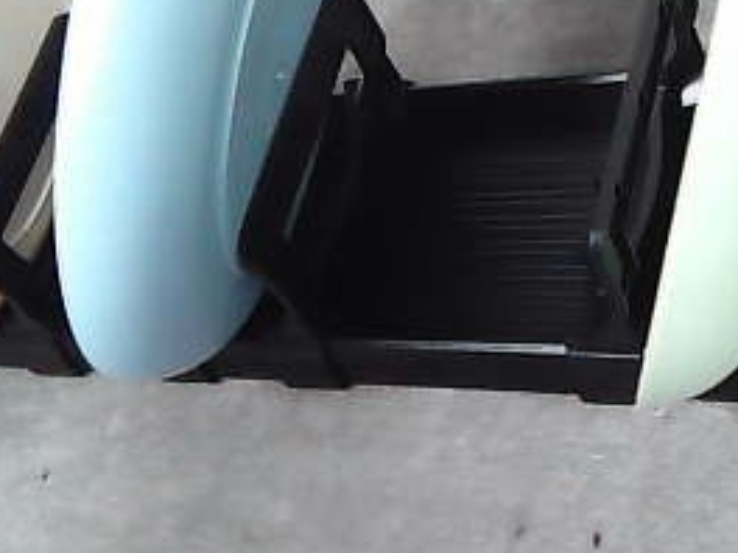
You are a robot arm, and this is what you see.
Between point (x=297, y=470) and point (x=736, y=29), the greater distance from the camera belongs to point (x=297, y=470).
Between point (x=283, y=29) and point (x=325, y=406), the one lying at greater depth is point (x=325, y=406).
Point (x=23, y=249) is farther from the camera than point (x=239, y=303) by 7.2 cm.
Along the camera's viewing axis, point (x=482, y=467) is 38.4 cm out.
